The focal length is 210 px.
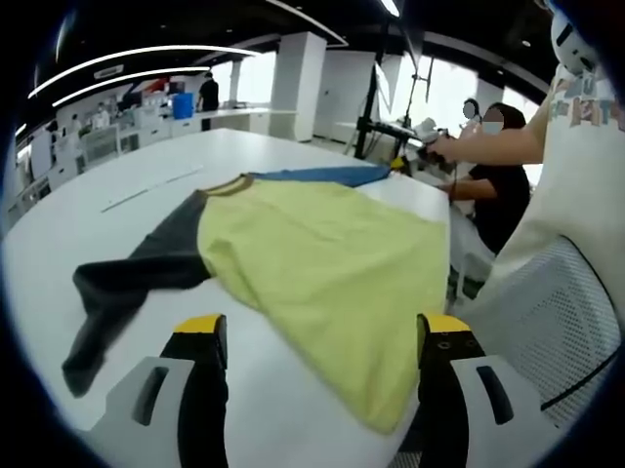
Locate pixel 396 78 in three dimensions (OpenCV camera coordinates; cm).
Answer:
(164.7, -329.3, 340.2)

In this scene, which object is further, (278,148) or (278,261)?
(278,148)

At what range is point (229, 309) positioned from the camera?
173 mm

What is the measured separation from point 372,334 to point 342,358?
0.129ft

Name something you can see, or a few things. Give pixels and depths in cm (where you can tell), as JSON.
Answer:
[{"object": "mesh chair", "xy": [576, 322]}, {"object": "blue sleeve", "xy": [322, 175], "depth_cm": 47.6}, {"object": "white table", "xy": [272, 147], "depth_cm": 67.6}, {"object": "dark grey sleeve", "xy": [126, 283]}]

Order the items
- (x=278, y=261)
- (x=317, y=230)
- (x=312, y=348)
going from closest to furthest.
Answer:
1. (x=312, y=348)
2. (x=278, y=261)
3. (x=317, y=230)

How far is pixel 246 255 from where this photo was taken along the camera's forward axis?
228 mm

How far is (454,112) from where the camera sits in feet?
10.005

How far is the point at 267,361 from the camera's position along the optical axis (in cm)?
14.0

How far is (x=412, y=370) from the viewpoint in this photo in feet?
0.471

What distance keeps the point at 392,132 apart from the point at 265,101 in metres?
5.065

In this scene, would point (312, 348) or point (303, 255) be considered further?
point (303, 255)

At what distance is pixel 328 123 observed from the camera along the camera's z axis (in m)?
4.608

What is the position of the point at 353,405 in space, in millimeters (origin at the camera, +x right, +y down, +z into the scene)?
(25, 135, 116)

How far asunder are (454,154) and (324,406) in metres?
0.577

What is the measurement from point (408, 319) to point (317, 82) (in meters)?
4.883

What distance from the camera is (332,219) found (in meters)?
0.325

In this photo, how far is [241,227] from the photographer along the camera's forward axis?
27.0 centimetres
